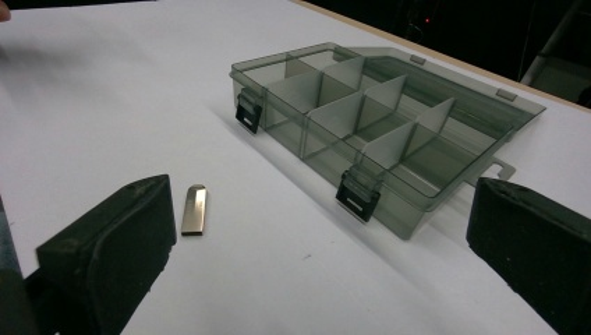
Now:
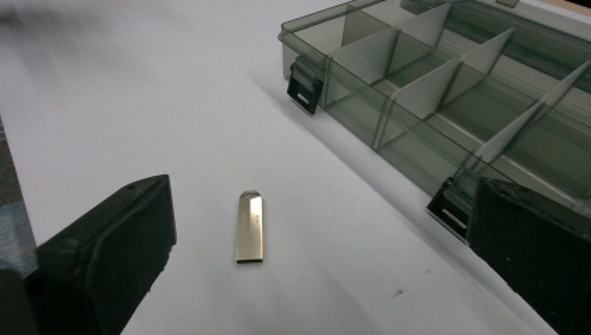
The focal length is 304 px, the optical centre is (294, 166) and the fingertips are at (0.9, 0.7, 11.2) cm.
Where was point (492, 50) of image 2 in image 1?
[394, 90]
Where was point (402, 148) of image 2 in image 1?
[323, 159]
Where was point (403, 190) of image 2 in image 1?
[321, 188]
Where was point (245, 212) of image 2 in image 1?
[191, 199]
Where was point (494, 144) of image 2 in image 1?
[379, 146]
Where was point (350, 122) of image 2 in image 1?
[285, 140]
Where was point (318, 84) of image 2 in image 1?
[258, 109]
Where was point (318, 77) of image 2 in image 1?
[257, 103]
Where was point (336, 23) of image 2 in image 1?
[278, 67]
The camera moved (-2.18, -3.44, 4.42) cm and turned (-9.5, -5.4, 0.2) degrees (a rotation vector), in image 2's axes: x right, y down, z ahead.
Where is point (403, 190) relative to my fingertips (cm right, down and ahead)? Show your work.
In image 1: (321, 188)
Lens distortion: small
Corrected for the turn = (321, 188) rotated by (9.5, 5.4, -0.2) degrees = (350, 137)
Parallax in x = 350 - 403 = -53 px
Pixels from centre = 350 - 294 = 56 px
Depth = (focal length * move right - pixels from centre * move ahead) / parallax = (304 * (-2.18) - 56 * 4.42) / (-53) = (-662.72 - 247.52) / (-53) = -910.24 / (-53) = 17.2 cm
Right of the camera = (x - centre x) * depth / focal length = (403 - 294) * 17.2 / 304 = 6.2 cm
Down from the camera = (y - centre y) * depth / focal length = (190 - 166) * 17.2 / 304 = 1.4 cm
Offset = (right, down, depth) - fingertips = (6.2, 1.4, 17.2) - (0.9, 0.7, 11.2) = (5.3, 0.7, 6.0) cm
Between the fingers? no
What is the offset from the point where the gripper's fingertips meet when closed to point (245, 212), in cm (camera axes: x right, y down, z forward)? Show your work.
In image 1: (191, 199)
Lens distortion: small
Corrected for the turn = (191, 199) rotated by (9.5, 5.4, -0.2) degrees = (222, 149)
Parallax in y = 149 - 212 = -63 px
Pixels from centre = 149 - 166 = -17 px
Depth = (focal length * move down - pixels from centre * move ahead) / parallax = (304 * (-3.44) - (-17) * 4.42) / (-63) = (-1045.76 - (-75.14)) / (-63) = -970.62 / (-63) = 15.4 cm
Right of the camera = (x - centre x) * depth / focal length = (245 - 294) * 15.4 / 304 = -2.5 cm
Down from the camera = (y - centre y) * depth / focal length = (212 - 166) * 15.4 / 304 = 2.3 cm
Offset = (right, down, depth) - fingertips = (-2.5, 2.3, 15.4) - (0.9, 0.7, 11.2) = (-3.4, 1.6, 4.2) cm
Between the fingers? no
